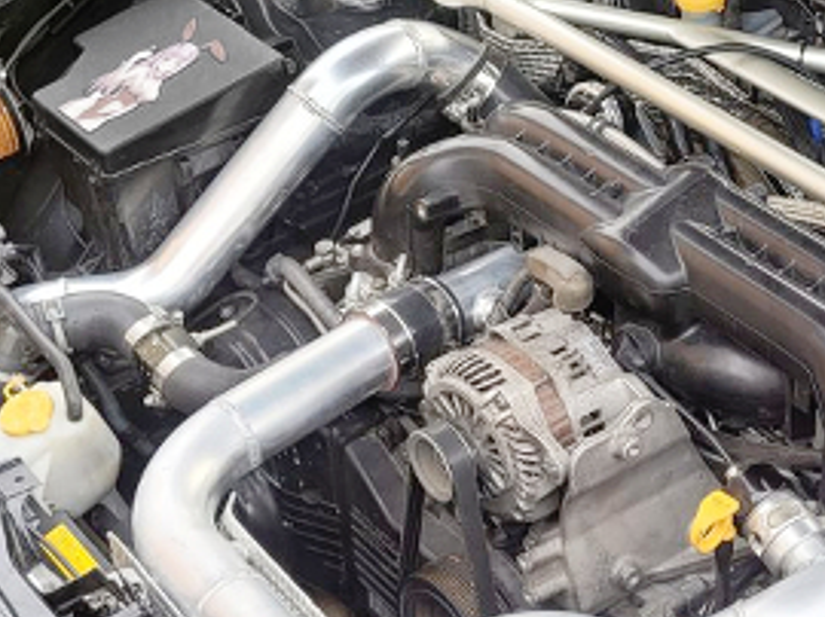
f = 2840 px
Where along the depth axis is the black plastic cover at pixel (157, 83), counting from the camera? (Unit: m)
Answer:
2.28
